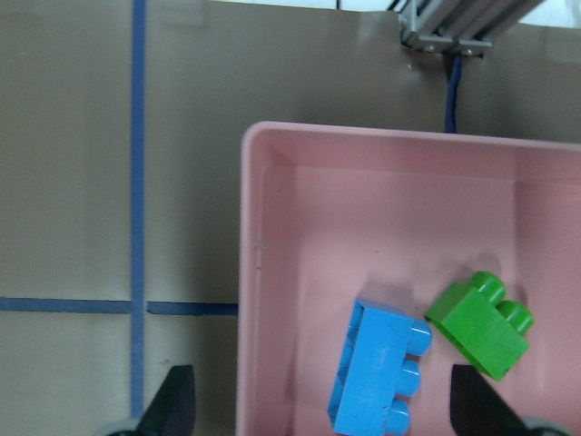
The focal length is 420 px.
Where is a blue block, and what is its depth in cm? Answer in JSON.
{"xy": [376, 372], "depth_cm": 30.9}
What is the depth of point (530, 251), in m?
0.348
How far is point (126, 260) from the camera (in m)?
0.327
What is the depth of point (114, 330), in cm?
32.7
